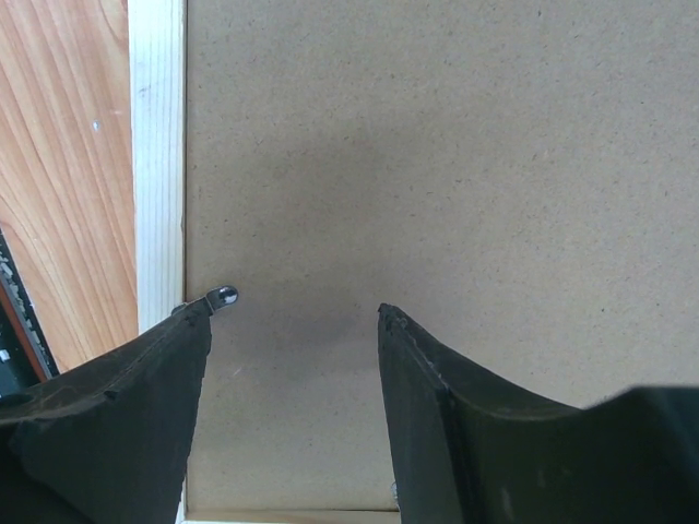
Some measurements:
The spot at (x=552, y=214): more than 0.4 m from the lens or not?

no

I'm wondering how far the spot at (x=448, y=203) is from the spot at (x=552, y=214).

0.038 m

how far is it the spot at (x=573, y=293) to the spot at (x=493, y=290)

0.032 m

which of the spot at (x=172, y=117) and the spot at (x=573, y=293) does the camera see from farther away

the spot at (x=573, y=293)

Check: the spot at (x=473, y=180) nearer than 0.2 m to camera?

yes

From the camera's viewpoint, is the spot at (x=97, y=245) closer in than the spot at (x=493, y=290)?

yes

